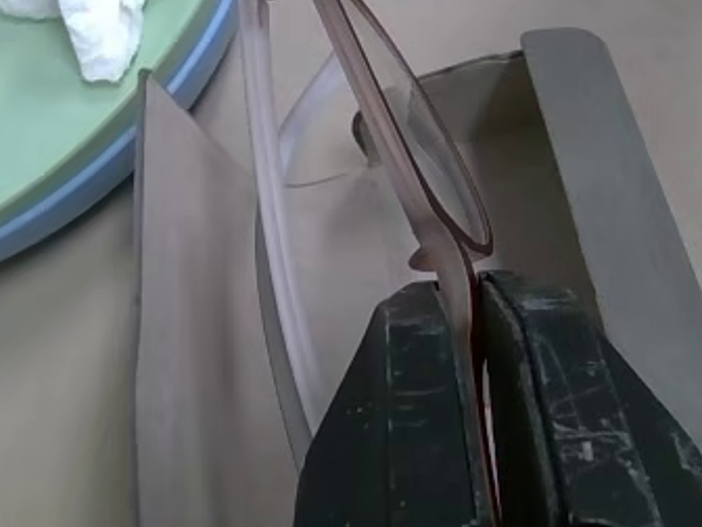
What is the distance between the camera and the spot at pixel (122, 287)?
The spot at pixel (122, 287) is at a depth of 19.7 centimetres.
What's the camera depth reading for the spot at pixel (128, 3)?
Looking through the camera, the spot at pixel (128, 3) is about 22.0 centimetres away.
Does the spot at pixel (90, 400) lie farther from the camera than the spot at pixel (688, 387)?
Yes.
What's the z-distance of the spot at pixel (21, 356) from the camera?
From the viewpoint of this photo, the spot at pixel (21, 356) is 19.5 centimetres away.
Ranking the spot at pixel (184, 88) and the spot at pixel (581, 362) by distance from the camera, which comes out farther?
Of the spot at pixel (184, 88) and the spot at pixel (581, 362), the more remote from the camera is the spot at pixel (184, 88).
